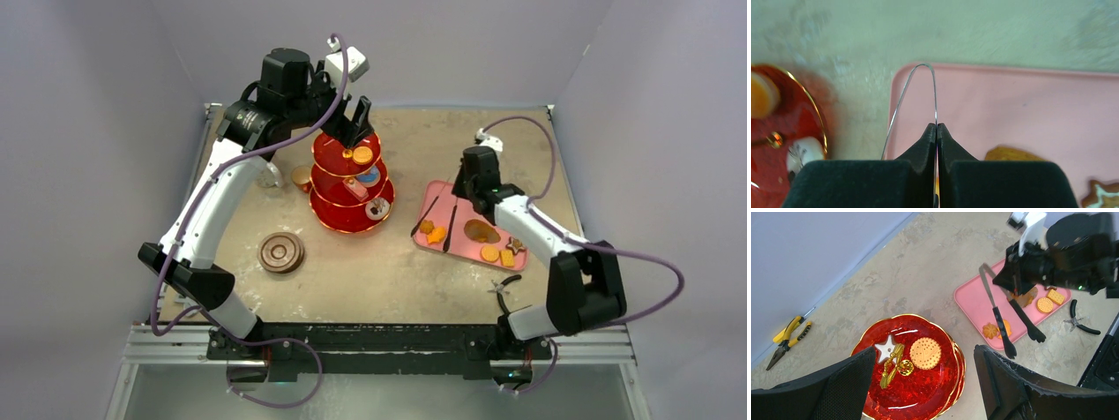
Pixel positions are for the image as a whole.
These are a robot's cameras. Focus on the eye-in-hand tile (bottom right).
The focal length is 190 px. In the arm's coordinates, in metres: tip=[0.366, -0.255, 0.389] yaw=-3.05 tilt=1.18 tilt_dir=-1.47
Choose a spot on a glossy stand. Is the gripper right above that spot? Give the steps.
Glossy stand: at (933, 385)
Where the gripper would land: (934, 366)
Offset right in the picture ≈ -0.002 m
Offset up in the picture ≈ -0.028 m
Picture right, in the arm's axes = (cos(yaw), sin(yaw)) = (cos(-3.05), sin(-3.05)) = (-0.996, -0.091)
Picture up, in the arm's axes = (-sin(yaw), cos(yaw)) = (0.091, -0.996)
Move = offset right × picture right + offset up × picture up = -0.002 × (-0.996, -0.091) + (-0.028) × (0.091, -0.996) = (-0.001, 0.028) m
New position = tip + move = (0.366, -0.255) + (-0.001, 0.028) = (0.365, -0.227) m
Length of the move = √((-0.001)² + 0.028²) = 0.028 m
Lined up (within 0.02 m)? 0.028 ≥ 0.02, so no
